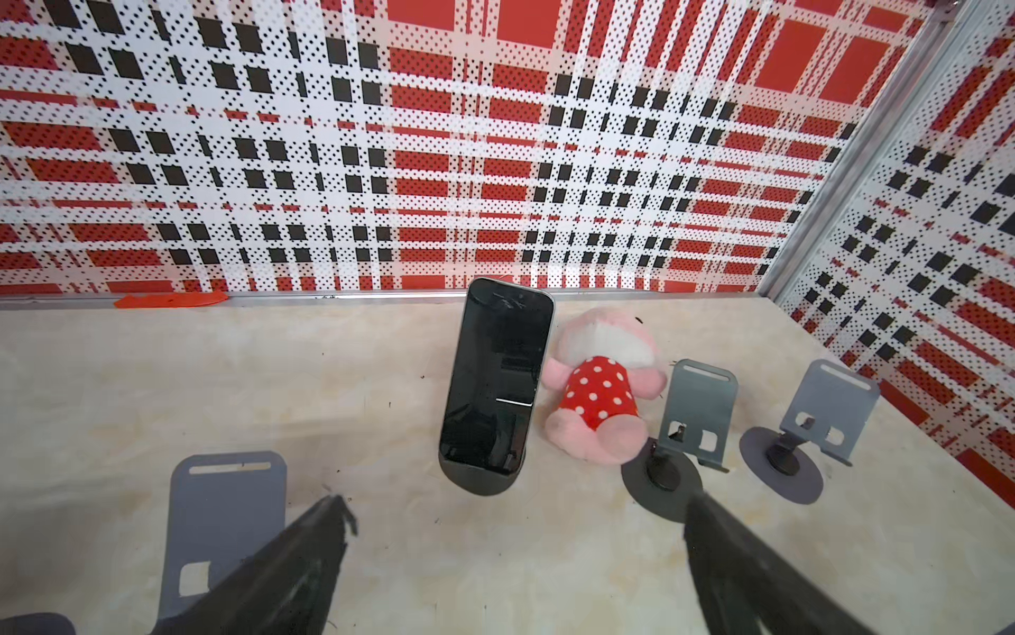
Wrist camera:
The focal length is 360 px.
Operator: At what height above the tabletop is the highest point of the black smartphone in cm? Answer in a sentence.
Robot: Its top is 16.3 cm up.
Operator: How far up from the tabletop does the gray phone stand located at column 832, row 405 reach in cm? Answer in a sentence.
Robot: Its top is 10.7 cm up.
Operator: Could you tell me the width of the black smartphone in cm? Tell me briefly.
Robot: roughly 6.8 cm
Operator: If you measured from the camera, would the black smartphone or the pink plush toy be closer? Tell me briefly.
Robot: the black smartphone
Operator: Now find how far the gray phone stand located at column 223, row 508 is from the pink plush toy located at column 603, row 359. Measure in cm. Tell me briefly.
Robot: Roughly 32.0 cm.
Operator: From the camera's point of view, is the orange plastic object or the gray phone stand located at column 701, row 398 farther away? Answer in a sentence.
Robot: The orange plastic object is further away.
